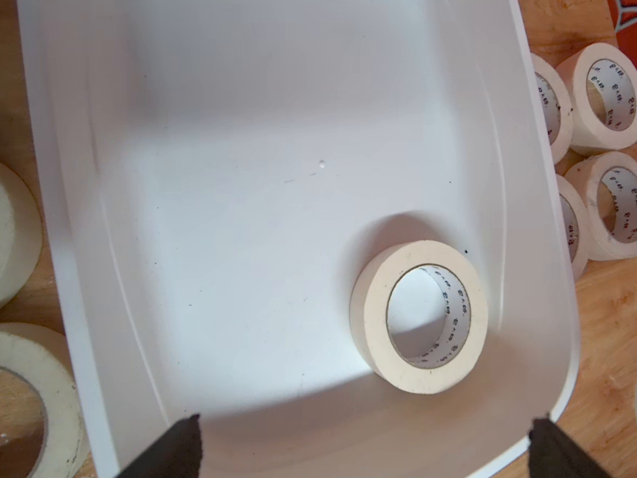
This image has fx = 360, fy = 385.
[request] how far till the fingertips are even with the storage box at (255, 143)
[reply] 237mm
[request] is it lined up with the storage box within 40mm or not
[reply] Nope
